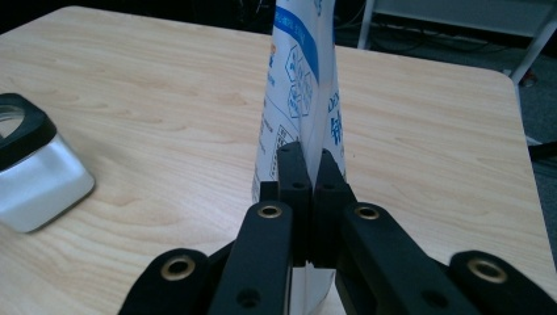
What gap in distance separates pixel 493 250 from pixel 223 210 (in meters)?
0.210

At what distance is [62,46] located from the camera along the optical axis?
1.525 feet

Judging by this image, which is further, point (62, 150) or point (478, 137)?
point (478, 137)

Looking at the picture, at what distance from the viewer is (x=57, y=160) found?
0.748 feet

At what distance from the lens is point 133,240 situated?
0.228 m

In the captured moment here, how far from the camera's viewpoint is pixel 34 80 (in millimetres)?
399

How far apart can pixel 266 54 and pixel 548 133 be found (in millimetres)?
1305

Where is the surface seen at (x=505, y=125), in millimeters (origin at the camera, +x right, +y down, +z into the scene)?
(239, -34, 299)

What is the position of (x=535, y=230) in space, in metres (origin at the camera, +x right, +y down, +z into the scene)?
(0.199, 0.057, 0.220)

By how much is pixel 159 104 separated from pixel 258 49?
0.171 m

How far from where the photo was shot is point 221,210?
0.244m

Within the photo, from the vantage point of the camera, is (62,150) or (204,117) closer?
(62,150)

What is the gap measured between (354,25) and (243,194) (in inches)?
68.93

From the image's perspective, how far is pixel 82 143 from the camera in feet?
1.010

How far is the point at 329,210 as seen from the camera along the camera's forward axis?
7.9 centimetres

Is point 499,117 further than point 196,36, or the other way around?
point 196,36

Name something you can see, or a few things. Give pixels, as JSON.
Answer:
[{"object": "pouch", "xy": [298, 99]}]

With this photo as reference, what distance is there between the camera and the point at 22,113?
220mm
